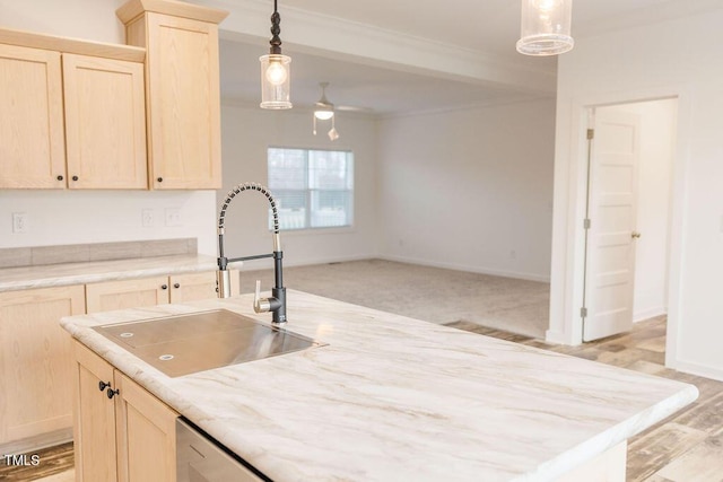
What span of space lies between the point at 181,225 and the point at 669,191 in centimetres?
489

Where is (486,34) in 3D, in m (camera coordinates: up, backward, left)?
(1.75, -4.75, -1.05)

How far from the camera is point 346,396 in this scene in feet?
4.15

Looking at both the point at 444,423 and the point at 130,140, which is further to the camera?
the point at 130,140

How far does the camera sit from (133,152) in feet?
10.9

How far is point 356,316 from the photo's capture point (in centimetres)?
204

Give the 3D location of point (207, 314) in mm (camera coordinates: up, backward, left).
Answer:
(-272, -2084, 572)

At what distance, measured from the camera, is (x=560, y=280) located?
4.85 meters

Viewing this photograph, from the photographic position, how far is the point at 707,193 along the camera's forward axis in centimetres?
391

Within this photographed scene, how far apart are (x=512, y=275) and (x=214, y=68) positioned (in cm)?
610

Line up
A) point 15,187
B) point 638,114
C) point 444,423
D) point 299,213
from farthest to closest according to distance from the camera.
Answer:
point 299,213, point 638,114, point 15,187, point 444,423

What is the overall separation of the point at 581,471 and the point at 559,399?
0.15 metres

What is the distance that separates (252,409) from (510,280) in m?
7.37

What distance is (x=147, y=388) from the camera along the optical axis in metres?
1.41

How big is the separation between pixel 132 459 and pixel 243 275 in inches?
270

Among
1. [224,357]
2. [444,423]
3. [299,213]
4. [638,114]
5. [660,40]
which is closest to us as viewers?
[444,423]

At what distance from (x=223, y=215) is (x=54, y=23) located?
2345 mm

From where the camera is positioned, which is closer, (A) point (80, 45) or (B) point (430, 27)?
(A) point (80, 45)

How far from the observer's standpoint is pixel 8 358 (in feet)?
8.82

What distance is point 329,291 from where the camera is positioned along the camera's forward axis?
283 inches

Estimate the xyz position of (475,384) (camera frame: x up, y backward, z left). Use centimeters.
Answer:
(-34, -135, -27)

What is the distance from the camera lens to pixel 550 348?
4688mm
